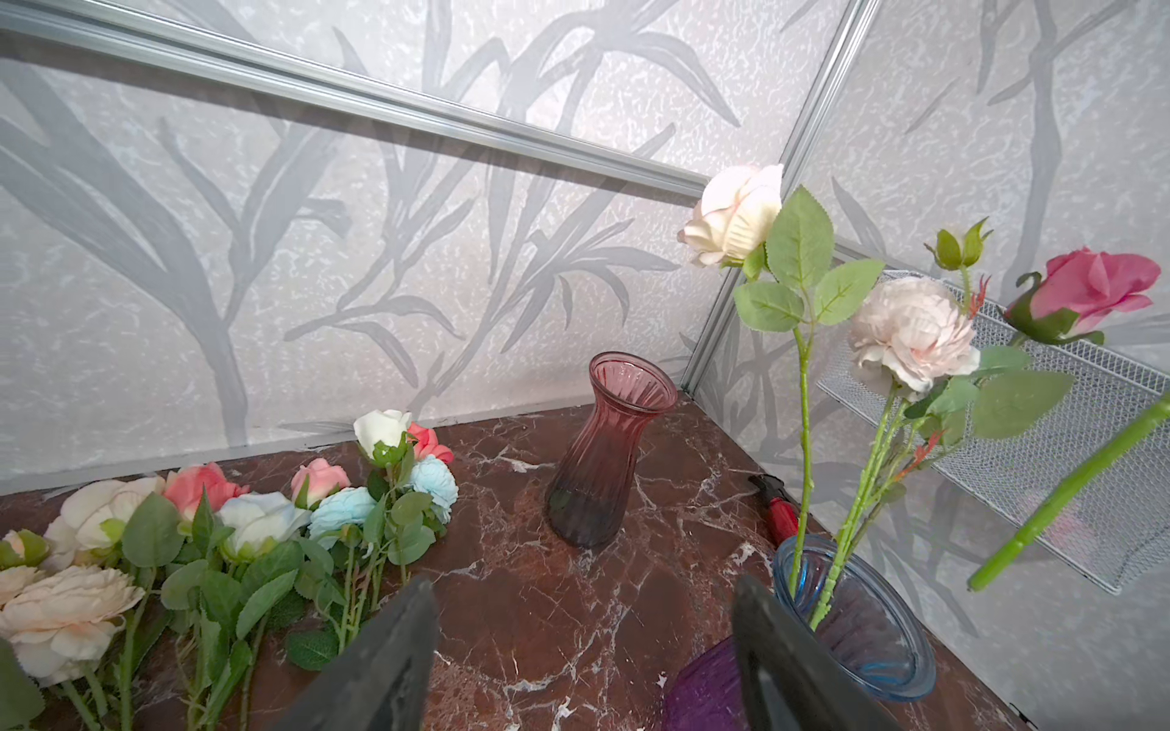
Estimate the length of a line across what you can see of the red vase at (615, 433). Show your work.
Real span ≈ 22.4 cm
Edges: (578, 545), (641, 358)
Span in pixels = √((641 − 578)² + (545 − 358)²) = 197 px
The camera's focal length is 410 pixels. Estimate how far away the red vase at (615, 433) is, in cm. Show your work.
Depth = focal length × real span / span in pixels = 410 × 22.4 / 197 = 46.6 cm
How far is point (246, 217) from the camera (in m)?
0.404
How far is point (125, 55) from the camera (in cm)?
29.9
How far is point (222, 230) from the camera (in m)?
0.400
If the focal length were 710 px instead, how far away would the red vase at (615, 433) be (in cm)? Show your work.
Depth = focal length × real span / span in pixels = 710 × 22.4 / 197 = 80.7 cm
